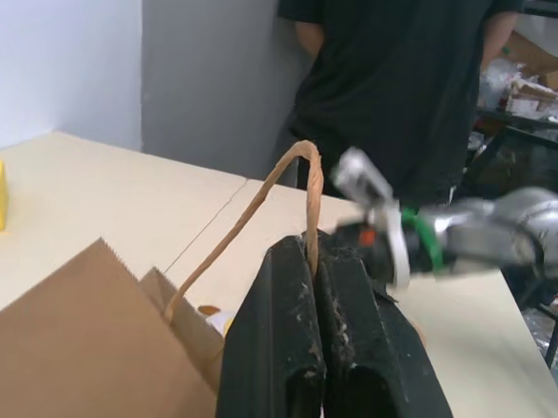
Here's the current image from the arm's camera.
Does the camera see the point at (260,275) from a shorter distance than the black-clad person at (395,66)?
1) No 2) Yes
2) Yes
